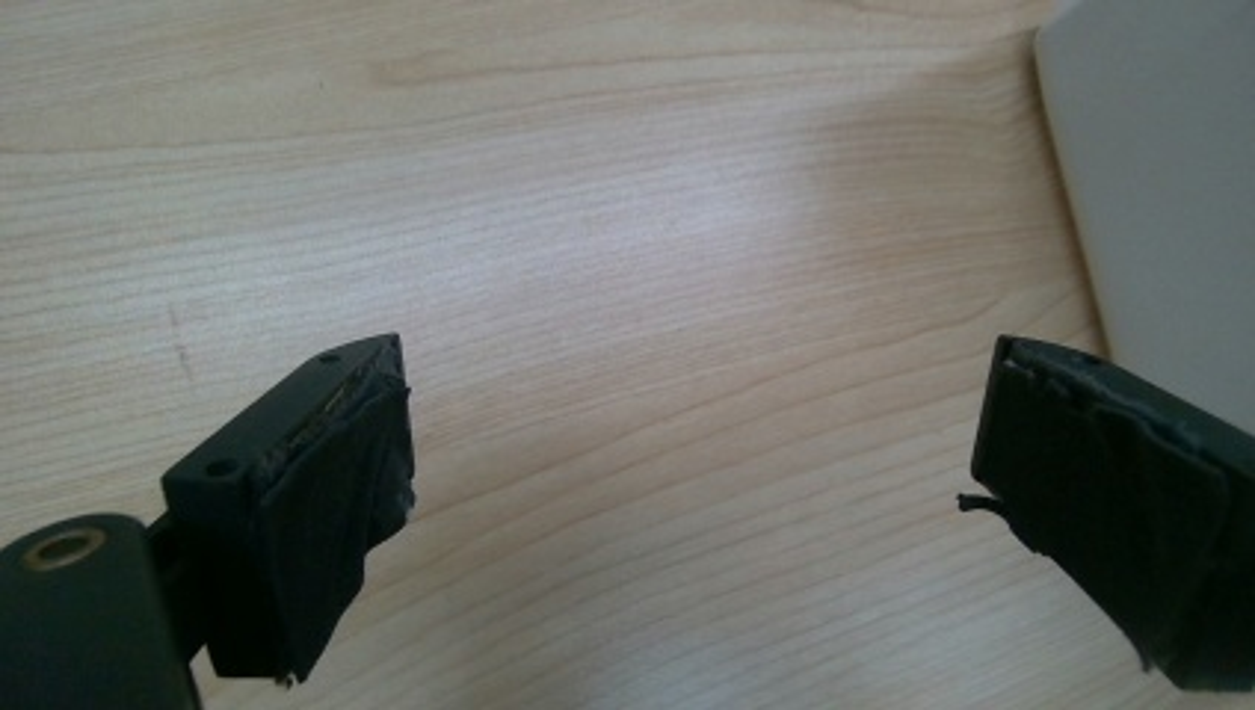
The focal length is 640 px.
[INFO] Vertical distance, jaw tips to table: 4.9 cm
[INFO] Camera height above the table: 15.8 cm
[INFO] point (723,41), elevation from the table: 0.0 cm
